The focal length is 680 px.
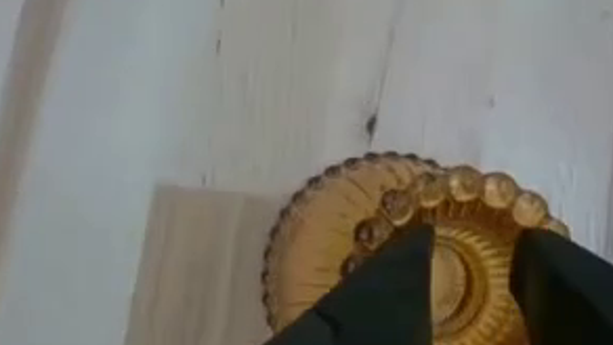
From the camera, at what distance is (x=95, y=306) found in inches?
6.70

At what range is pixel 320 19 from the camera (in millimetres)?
176

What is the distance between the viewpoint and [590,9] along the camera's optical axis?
17.8 cm

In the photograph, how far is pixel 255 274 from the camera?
0.562ft

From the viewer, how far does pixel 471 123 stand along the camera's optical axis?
175 millimetres

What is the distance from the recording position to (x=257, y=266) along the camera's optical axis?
171mm

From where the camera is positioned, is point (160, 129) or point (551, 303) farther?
point (160, 129)

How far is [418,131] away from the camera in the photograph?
17.4 cm

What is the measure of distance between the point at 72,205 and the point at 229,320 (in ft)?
0.152

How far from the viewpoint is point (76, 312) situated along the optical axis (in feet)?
0.558

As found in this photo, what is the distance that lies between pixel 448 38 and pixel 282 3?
44mm

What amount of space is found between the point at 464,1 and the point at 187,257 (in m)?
0.097

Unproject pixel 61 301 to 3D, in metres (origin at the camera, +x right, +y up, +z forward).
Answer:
(-0.056, -0.030, 0.170)

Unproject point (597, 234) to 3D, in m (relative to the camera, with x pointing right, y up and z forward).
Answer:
(0.078, -0.017, 0.174)

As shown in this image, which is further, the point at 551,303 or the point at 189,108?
the point at 189,108

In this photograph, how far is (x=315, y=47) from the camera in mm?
176

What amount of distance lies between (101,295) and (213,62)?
62 mm

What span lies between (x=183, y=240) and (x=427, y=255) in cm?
9.3

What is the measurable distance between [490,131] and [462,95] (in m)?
0.012

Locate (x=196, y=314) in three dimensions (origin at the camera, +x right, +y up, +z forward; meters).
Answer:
(-0.025, -0.034, 0.171)

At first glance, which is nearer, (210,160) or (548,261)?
(548,261)
